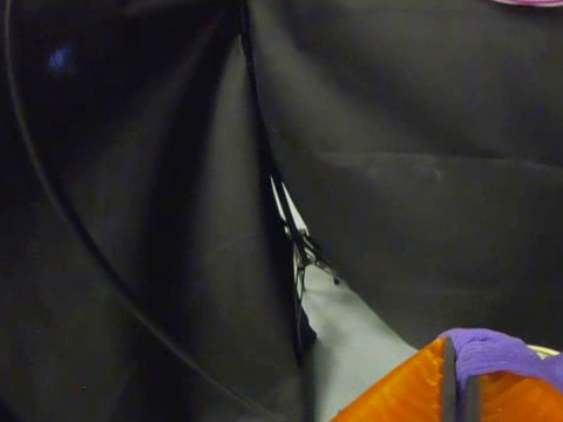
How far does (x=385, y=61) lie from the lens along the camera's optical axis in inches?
19.04

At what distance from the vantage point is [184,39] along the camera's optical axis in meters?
0.554

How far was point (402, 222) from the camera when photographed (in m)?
0.507

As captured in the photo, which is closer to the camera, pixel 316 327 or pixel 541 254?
pixel 541 254

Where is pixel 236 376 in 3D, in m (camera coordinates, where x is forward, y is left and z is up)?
(0.587, 0.107, -0.308)

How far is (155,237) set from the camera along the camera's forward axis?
475mm

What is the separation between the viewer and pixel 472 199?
448 mm

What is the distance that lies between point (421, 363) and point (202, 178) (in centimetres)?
44.8

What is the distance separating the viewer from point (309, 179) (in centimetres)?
56.0

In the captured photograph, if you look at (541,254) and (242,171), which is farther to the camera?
(242,171)

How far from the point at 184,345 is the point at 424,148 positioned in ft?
1.518

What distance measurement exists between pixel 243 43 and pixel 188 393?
64.3cm

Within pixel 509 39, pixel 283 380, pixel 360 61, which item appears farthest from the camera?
pixel 283 380

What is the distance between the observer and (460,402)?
0.302 feet

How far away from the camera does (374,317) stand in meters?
0.707

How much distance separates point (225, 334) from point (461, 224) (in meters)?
0.407

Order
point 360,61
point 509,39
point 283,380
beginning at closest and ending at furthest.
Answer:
1. point 509,39
2. point 360,61
3. point 283,380

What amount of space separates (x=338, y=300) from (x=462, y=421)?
2.261 ft

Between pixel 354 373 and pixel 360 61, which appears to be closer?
pixel 360 61

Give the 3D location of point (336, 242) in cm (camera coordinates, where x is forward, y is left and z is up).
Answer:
(58.3, -8.4, -5.4)

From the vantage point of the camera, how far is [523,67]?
0.370 metres

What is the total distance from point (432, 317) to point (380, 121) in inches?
14.73

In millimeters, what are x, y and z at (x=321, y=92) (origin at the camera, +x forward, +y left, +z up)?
(539, -52, 199)
